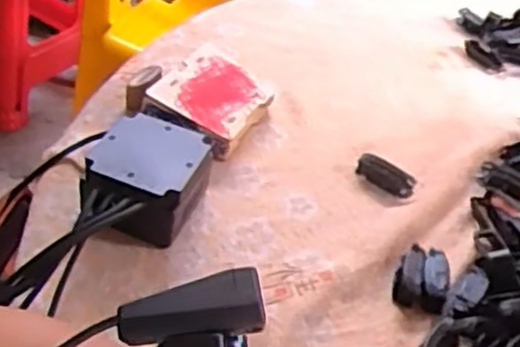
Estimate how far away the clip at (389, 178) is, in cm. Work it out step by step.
Edge pixels: (357, 160), (413, 192)
Physical span ≈ 5.4 cm
Span in pixels = √((413 - 357)² + (192 - 160)²) = 64 px
Focal length ≈ 700 px
Distance = focal length · physical span / span in pixels = 700 · 5.4 / 64 = 59.1 cm
